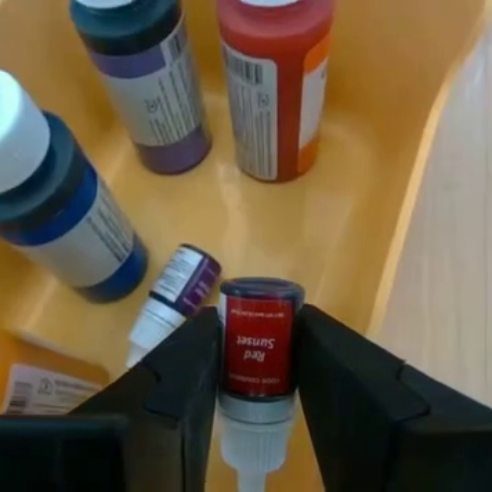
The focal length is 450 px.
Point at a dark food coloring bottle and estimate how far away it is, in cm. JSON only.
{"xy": [129, 24], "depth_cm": 12.8}
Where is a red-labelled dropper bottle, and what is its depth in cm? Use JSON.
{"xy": [275, 26], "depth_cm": 12.2}
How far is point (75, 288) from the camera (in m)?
0.161
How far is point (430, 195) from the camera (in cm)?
18.0
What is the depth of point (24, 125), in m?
0.102
